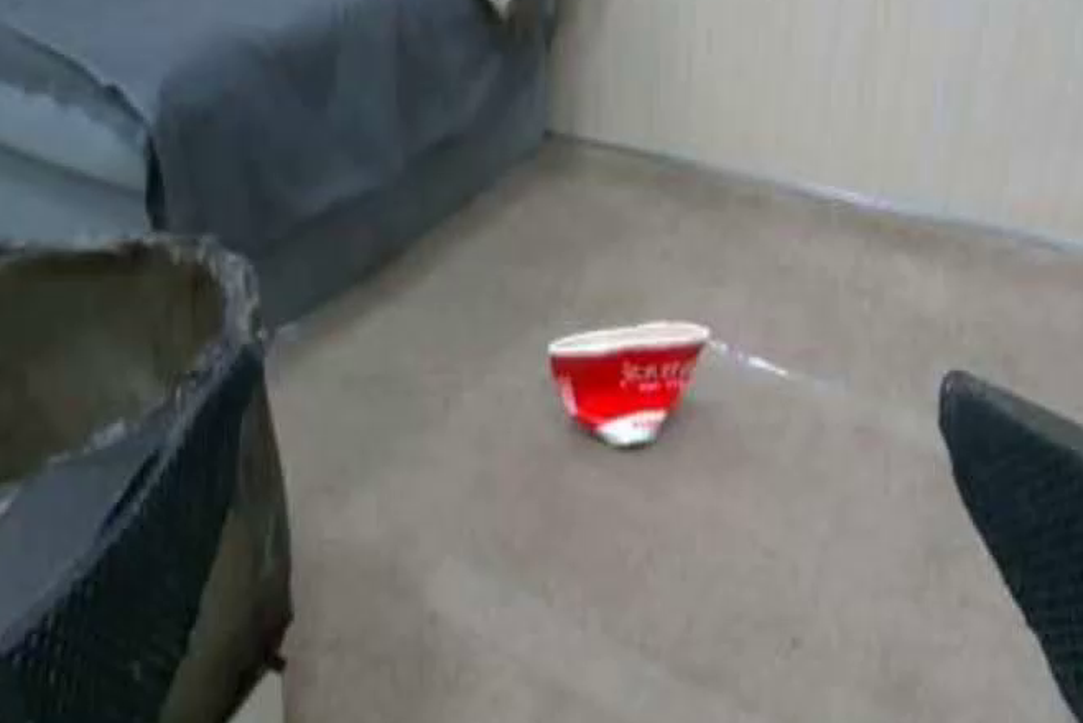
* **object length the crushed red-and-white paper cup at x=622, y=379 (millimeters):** 139
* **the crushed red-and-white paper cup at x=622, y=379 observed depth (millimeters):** 816
